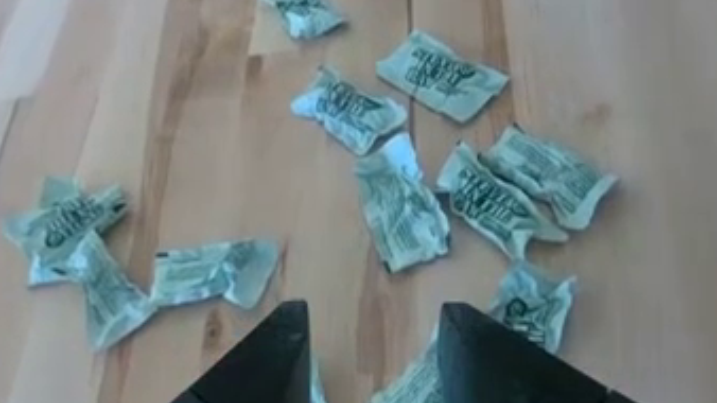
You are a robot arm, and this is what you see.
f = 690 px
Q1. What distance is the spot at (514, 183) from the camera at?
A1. 27.8 cm.

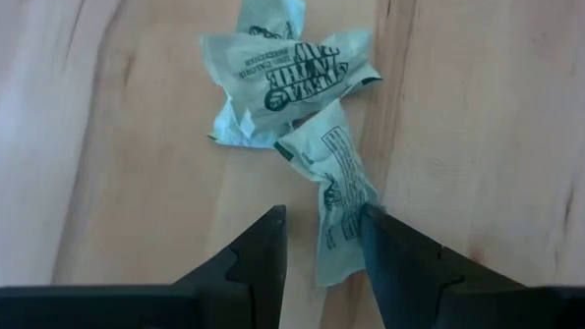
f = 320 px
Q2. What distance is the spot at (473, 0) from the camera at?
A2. 11.3 cm.

